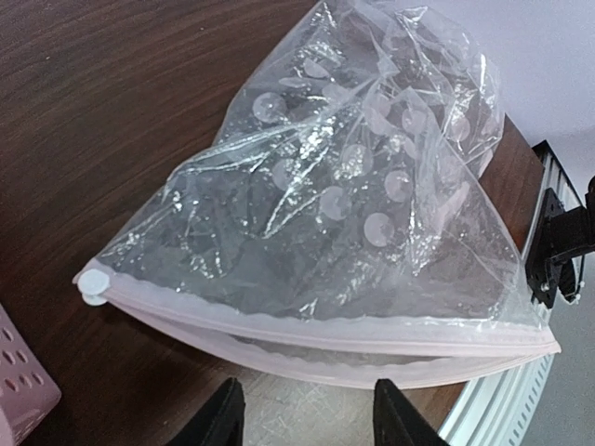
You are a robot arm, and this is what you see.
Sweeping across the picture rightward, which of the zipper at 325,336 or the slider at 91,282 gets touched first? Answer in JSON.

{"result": "the slider"}

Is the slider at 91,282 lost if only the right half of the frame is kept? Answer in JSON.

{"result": "yes"}

